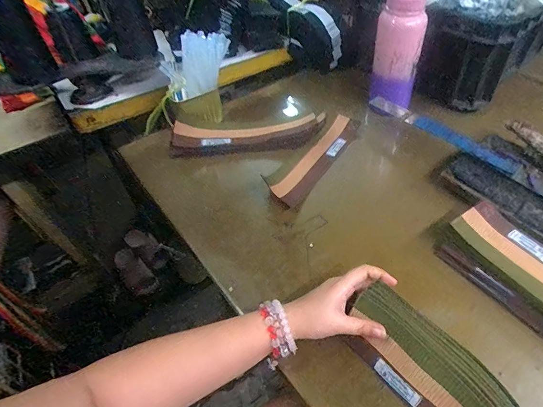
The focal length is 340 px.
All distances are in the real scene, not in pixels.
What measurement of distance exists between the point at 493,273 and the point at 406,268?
0.114 meters

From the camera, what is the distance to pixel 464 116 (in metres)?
0.733

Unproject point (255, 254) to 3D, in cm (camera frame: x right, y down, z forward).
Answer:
(-2.3, 7.9, 53.6)

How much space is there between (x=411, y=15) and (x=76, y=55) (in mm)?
850

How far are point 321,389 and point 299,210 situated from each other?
0.281 meters

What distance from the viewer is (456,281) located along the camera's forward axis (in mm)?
460

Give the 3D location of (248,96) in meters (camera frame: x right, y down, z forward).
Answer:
(-0.058, -0.285, 0.933)

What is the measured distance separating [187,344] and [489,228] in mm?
419

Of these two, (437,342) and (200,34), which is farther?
(200,34)

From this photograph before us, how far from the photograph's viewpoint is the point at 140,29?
1010 millimetres

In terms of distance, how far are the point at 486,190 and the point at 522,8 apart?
1.400 ft

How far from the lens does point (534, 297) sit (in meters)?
0.407

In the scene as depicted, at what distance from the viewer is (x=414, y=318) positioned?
0.365 meters

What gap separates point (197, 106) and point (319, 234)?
0.400m

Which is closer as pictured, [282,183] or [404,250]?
[404,250]

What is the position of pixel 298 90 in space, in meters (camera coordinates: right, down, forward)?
(0.081, -0.320, 0.976)

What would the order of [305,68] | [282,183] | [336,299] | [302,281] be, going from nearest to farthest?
[336,299] < [302,281] < [282,183] < [305,68]

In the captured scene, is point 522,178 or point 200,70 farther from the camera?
point 200,70

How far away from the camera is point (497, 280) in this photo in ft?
1.436

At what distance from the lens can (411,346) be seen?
0.360 metres

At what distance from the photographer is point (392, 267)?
49.0 centimetres

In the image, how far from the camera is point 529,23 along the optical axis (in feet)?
2.049

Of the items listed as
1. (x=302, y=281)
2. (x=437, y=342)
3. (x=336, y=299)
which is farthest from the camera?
(x=302, y=281)
